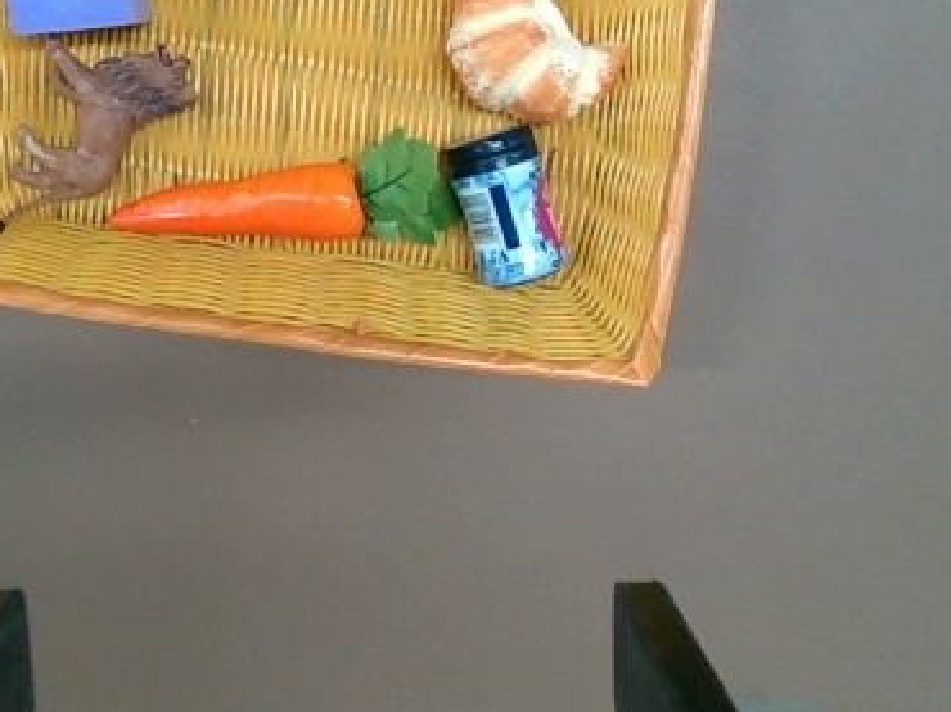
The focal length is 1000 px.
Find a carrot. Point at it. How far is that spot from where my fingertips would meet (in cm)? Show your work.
Where the fingertips would meet: at (326, 600), depth ≈ 16.4 cm
Carrot: at (302, 201), depth ≈ 52.1 cm
Ahead = object depth − fingertip depth = 52.1 − 16.4 = 35.7 cm
Right of the fingertips ≈ -3.6 cm
Down from the fingertips ≈ -7.9 cm
Straight-line distance = √(ahead² + right² + down²) = √(35.7² + (-3.6)² + (-7.9)²) = 36.7 cm
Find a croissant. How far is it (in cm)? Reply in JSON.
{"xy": [520, 60], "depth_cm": 49.8}
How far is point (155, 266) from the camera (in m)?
0.533
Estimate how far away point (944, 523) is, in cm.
57.8
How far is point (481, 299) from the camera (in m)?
0.540
